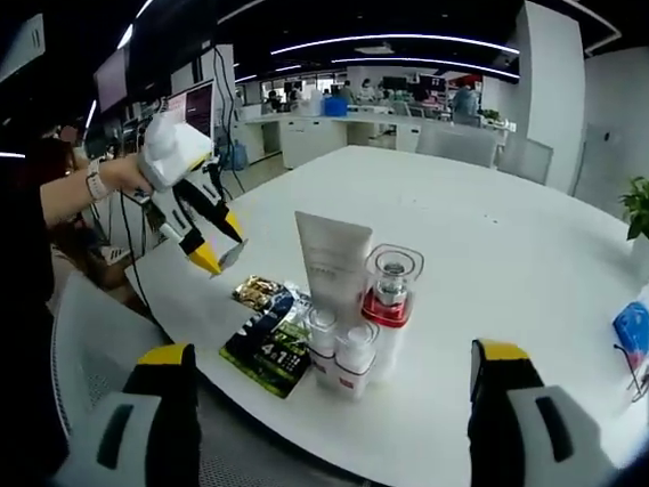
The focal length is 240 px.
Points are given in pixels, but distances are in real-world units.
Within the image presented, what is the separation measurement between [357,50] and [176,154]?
6.176 meters

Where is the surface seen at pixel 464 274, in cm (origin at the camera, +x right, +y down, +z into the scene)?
(24.1, 5.5, 36.3)

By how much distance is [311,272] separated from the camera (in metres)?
0.192

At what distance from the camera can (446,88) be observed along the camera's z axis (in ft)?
11.244

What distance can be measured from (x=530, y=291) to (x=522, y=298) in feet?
0.110

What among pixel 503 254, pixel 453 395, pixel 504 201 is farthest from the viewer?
pixel 504 201

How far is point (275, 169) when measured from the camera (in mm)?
3319

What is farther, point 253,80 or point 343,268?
point 253,80

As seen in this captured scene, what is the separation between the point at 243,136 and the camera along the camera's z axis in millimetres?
3344

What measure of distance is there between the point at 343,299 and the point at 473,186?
2.476 feet

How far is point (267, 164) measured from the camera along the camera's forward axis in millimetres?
3551

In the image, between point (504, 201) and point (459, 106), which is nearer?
point (504, 201)

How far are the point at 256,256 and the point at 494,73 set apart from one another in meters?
6.217

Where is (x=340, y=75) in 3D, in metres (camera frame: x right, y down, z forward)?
(0.361, -4.178, 4.935)

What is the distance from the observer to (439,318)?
297 millimetres

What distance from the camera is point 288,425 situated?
0.640 feet

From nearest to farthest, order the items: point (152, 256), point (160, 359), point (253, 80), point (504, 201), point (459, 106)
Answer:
point (160, 359) → point (152, 256) → point (504, 201) → point (459, 106) → point (253, 80)

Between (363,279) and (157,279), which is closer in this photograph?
(363,279)

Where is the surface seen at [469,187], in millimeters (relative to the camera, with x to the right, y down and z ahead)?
(487, -187, 690)

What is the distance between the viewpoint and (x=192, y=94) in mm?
548

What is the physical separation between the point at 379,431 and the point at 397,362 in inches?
3.58

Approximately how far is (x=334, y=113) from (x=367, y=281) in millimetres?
2995

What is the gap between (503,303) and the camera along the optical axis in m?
0.296
